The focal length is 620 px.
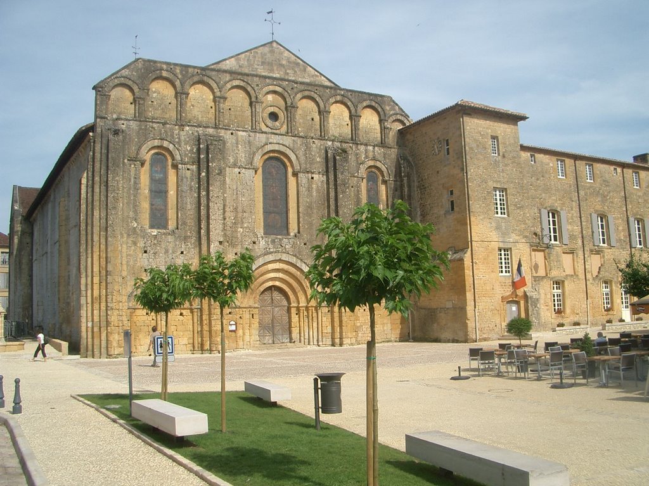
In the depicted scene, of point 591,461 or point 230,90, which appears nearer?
point 591,461

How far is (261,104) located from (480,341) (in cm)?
1553

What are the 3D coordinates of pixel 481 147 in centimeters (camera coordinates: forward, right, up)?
(3089, 779, 472)

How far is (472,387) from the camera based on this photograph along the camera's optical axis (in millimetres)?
14422

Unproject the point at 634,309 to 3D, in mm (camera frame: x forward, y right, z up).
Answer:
(19516, 9694, -2089)

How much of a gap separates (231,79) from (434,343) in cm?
1615

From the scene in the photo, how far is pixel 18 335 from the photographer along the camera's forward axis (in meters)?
48.2

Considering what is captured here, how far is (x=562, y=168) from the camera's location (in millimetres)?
35156

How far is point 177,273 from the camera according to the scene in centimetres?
1170

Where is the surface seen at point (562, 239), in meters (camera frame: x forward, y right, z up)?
(33.75, 12.86, 0.19)

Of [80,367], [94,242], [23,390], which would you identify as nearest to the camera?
[23,390]

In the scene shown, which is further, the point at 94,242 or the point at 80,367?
the point at 94,242

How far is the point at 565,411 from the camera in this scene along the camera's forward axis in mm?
10984

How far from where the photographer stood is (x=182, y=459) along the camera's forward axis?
306 inches

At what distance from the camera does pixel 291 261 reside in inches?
1190

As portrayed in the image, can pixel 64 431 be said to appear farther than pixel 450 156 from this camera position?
No

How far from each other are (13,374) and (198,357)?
774 cm

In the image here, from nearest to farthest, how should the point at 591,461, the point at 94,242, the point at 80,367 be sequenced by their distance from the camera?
the point at 591,461
the point at 80,367
the point at 94,242

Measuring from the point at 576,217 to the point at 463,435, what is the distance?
94.5ft

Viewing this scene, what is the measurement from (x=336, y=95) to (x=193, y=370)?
18087 millimetres

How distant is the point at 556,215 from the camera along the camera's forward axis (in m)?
34.2

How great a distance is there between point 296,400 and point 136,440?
14.7ft

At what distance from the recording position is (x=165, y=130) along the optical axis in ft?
93.0
